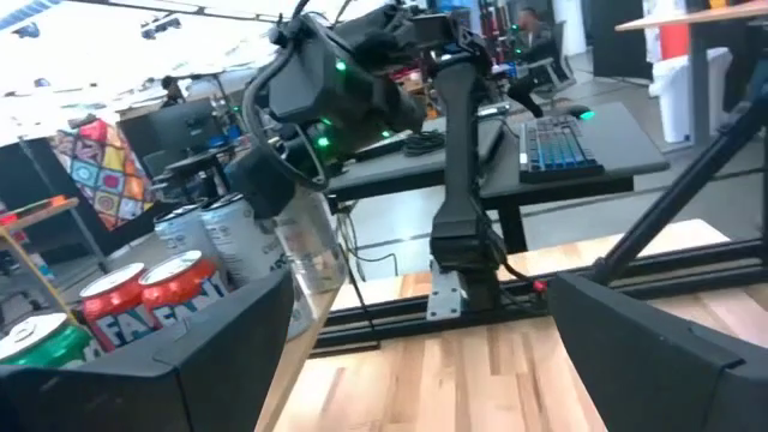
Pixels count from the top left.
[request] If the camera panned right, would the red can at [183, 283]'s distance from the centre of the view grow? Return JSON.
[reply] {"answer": "yes"}
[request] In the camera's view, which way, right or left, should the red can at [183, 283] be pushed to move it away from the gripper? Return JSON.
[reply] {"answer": "left"}
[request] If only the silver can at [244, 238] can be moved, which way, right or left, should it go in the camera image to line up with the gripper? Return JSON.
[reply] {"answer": "right"}
